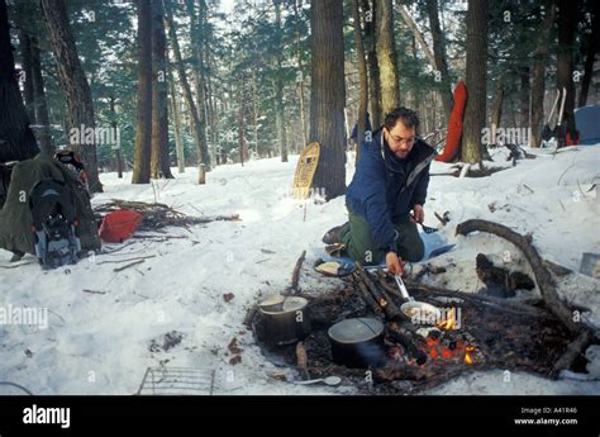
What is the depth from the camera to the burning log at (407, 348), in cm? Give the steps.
Opposite edges: (389, 328), (425, 362)
Real size across the line of sight ~ 40.3 cm
Size in the image = sqrt((425 - 389)**2 + (362 - 328)**2) = 50 px
Focal length ~ 410 px
Distance = focal length * real size / size in the image = 410 * 40.3 / 50 = 330.5 cm
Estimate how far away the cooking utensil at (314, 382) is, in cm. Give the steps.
Opposite edges: (293, 381), (342, 381)
Real size across the line of sight ~ 35.0 cm
Size in the image = 342 - 293 = 49 px
Distance = focal length * real size / size in the image = 410 * 35.0 / 49 = 292.9 cm
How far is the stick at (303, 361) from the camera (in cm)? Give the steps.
Opposite edges: (299, 342), (304, 380)
Real size across the line of sight ~ 30.5 cm
Size in the image = sqrt((304 - 299)**2 + (380 - 342)**2) = 38 px
Distance = focal length * real size / size in the image = 410 * 30.5 / 38 = 329.1 cm
